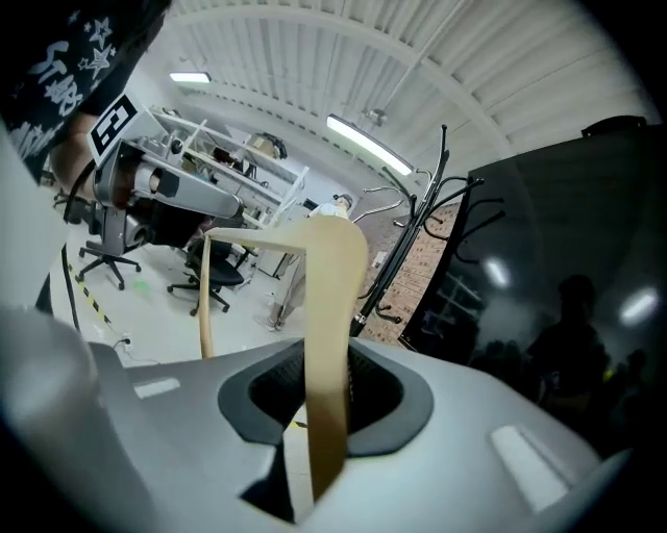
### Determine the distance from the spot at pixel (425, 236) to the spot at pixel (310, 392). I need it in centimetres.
The distance separating the spot at pixel (425, 236) and the spot at pixel (310, 392) is roughly 201cm.

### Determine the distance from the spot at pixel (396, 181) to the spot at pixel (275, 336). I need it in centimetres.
The distance separating the spot at pixel (396, 181) and the spot at pixel (275, 336) is roughly 176cm.

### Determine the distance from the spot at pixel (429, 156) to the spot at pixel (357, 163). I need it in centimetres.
The distance separating the spot at pixel (429, 156) and the spot at pixel (357, 163) is roughly 119cm.

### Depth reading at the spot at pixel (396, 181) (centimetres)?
The scene depth at the spot at pixel (396, 181) is 49cm.

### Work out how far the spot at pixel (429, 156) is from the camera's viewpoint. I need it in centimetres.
From where the picture was taken, the spot at pixel (429, 156) is about 149cm away.

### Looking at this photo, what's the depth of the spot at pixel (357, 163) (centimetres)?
The spot at pixel (357, 163) has a depth from the camera of 234cm.

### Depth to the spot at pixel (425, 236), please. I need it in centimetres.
The camera is separated from the spot at pixel (425, 236) by 169cm.

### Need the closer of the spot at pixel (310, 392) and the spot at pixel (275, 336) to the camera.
The spot at pixel (310, 392) and the spot at pixel (275, 336) differ in depth, and the closer of them is the spot at pixel (310, 392).

